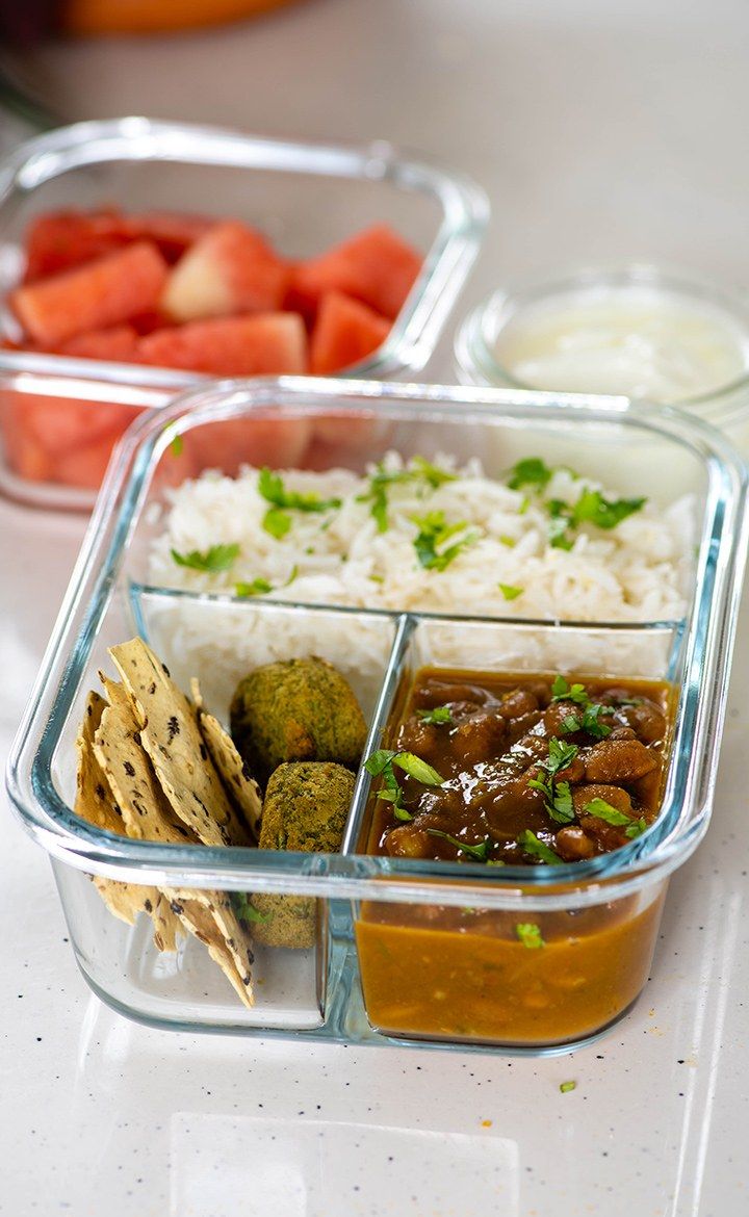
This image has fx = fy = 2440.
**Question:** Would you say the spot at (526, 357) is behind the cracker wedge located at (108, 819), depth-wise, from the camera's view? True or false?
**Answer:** true

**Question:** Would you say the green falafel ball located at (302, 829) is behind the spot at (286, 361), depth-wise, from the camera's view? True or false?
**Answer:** false

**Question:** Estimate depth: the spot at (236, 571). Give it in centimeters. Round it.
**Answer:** 66

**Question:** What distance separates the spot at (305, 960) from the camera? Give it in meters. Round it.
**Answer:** 0.56

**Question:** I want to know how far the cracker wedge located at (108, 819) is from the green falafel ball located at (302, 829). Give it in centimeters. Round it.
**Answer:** 4

